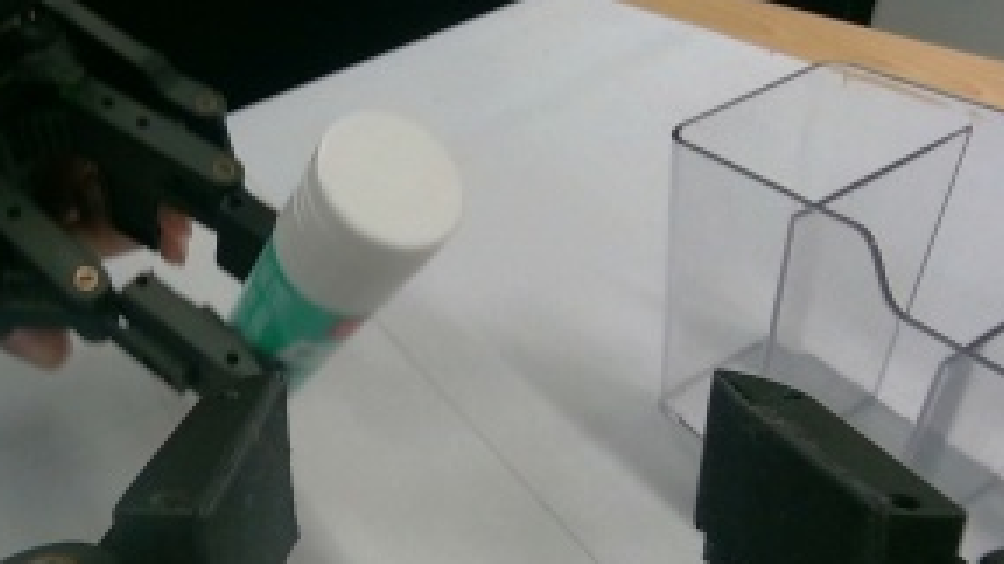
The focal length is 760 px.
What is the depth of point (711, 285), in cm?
20.8
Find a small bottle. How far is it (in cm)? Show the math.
Location: (362, 253)
Edge pixels: (295, 192), (394, 291)
Apparent size = sqrt((394 - 295)**2 + (291 - 192)**2) = 140 px
Actual size ~ 2.5 cm
Distance from the camera = focal length * actual size / apparent size = 760 * 2.5 / 140 = 13.6 cm
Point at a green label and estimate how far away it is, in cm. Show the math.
Location: (288, 327)
Edge pixels: (246, 281), (328, 352)
Apparent size = sqrt((328 - 246)**2 + (352 - 281)**2) = 108 px
Actual size ~ 2.2 cm
Distance from the camera = focal length * actual size / apparent size = 760 * 2.2 / 108 = 15.5 cm
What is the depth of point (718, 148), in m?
0.20
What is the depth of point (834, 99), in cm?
21.1
